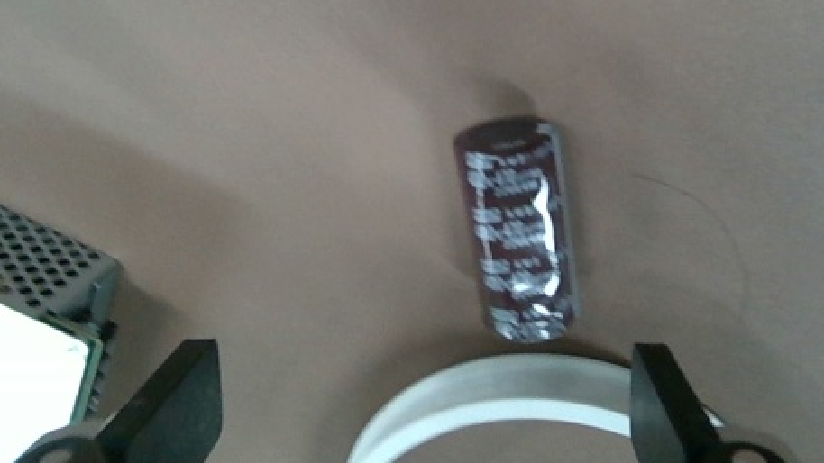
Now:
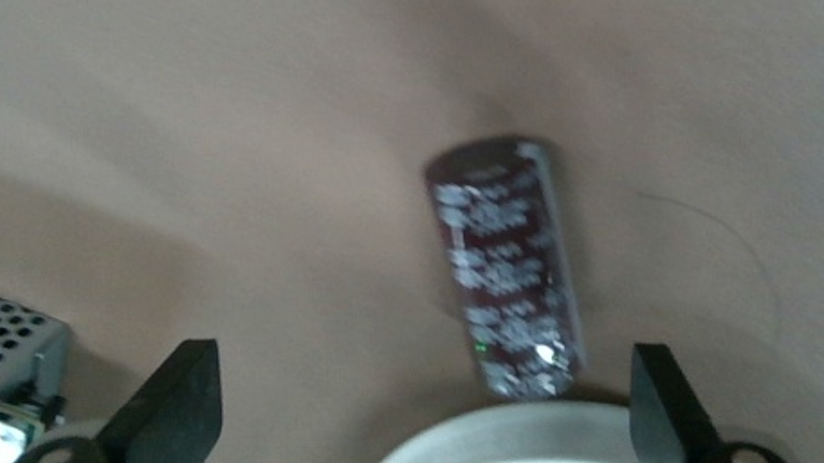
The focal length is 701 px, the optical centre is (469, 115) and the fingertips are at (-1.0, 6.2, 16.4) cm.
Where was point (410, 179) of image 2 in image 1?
[438, 146]
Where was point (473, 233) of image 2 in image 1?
[493, 194]
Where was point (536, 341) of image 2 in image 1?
[539, 292]
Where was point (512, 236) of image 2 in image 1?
[526, 199]
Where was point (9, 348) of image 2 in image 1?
[71, 277]
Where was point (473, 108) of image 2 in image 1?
[497, 91]
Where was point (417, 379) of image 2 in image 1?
[431, 323]
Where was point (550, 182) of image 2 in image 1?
[561, 158]
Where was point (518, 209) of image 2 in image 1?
[533, 177]
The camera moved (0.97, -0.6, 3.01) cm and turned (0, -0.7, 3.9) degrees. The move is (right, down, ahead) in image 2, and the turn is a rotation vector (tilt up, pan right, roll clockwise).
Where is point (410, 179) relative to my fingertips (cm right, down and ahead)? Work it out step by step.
In image 1: (438, 146)
Lens distortion: small
With the camera's turn undone = (438, 146) rotated by (0, 0.7, -3.9) degrees = (449, 148)
Shift in x = 449 - 410 = 39 px
Pixels from centre = 449 - 469 = -20 px
Depth = (focal length * move right - pixels from centre * move ahead) / shift = (701 * 0.97 - (-20) * 3.01) / 39 = (679.97 - (-60.2)) / 39 = 740.17 / 39 = 19.0 cm
Right of the camera = (x - centre x) * depth / focal length = (410 - 469) * 19.0 / 701 = -1.6 cm
Down from the camera = (y - centre y) * depth / focal length = (179 - 115) * 19.0 / 701 = 1.7 cm
From the fingertips = (right, down, depth) - fingertips = (-1.6, 1.7, 19.0) - (-1.0, 6.2, 16.4) = (-0.6, -4.5, 2.6) cm
Between the fingers? no
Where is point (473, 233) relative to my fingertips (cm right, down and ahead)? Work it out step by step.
In image 1: (493, 194)
Lens distortion: small
With the camera's turn undone = (493, 194) rotated by (0, 0.7, -3.9) degrees = (507, 192)
Shift in y = 192 - 233 = -41 px
Pixels from centre = 192 - 115 = 77 px
Depth = (focal length * move down - pixels from centre * move ahead) / shift = (701 * (-0.6) - 77 * 3.01) / (-41) = (-420.6 - 231.77) / (-41) = -652.37 / (-41) = 15.9 cm
Right of the camera = (x - centre x) * depth / focal length = (473 - 469) * 15.9 / 701 = 0.1 cm
Down from the camera = (y - centre y) * depth / focal length = (233 - 115) * 15.9 / 701 = 2.7 cm
From the fingertips = (right, down, depth) - fingertips = (0.1, 2.7, 15.9) - (-1.0, 6.2, 16.4) = (1.1, -3.5, -0.5) cm
Between the fingers? no
